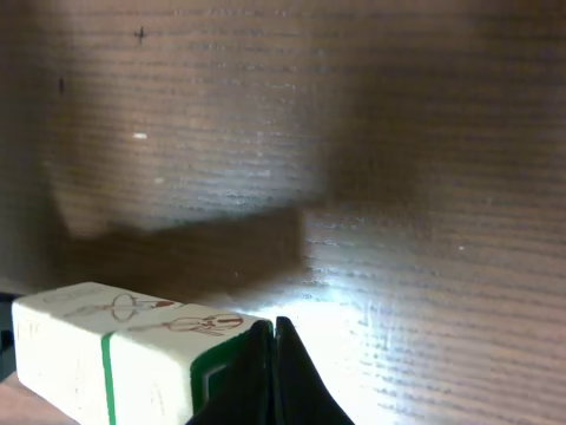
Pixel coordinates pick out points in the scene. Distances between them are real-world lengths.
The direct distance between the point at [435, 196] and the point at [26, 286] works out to 17 cm.
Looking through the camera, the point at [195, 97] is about 13 cm away.
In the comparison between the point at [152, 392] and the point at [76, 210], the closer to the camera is the point at [152, 392].
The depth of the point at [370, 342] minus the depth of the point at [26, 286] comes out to -2 cm.
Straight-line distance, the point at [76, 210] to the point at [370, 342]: 12 cm.
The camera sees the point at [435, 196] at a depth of 12 cm.
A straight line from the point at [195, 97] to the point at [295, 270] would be 7 cm long.
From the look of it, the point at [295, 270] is 13 cm from the camera.
